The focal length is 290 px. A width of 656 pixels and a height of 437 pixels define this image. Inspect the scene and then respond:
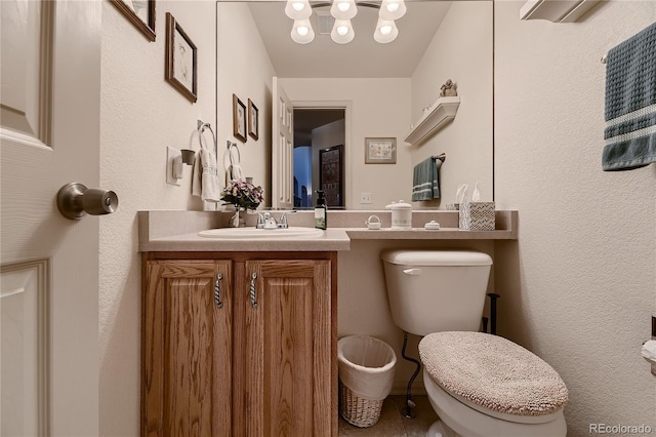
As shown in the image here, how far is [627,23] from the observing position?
0.85 m

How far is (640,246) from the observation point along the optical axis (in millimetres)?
823

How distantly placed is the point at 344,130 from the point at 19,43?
1437 millimetres

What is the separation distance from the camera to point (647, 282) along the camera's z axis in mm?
810

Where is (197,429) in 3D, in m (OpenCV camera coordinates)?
(-0.42, 0.67, 0.94)

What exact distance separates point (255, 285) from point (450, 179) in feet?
4.05

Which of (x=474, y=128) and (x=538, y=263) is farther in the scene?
(x=474, y=128)

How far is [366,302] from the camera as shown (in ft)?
5.21

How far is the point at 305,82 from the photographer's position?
1679mm

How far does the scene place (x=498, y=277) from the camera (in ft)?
5.09

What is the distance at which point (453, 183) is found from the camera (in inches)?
64.7

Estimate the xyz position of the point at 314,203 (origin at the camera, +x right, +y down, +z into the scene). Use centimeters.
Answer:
(-8, -8, 168)

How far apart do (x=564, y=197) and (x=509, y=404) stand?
2.45 ft

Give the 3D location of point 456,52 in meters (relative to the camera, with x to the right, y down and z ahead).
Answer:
(0.72, -0.92, 1.63)

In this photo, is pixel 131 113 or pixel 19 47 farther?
pixel 131 113

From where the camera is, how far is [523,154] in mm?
1317

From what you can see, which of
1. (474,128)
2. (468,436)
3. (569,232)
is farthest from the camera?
(474,128)

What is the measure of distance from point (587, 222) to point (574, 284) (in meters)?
0.23

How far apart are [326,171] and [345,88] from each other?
487 mm

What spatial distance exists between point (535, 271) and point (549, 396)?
599 millimetres

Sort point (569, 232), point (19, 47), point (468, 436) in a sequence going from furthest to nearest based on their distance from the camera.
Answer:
point (569, 232) > point (468, 436) > point (19, 47)

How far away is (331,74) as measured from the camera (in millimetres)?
1670

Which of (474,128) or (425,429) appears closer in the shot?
(425,429)
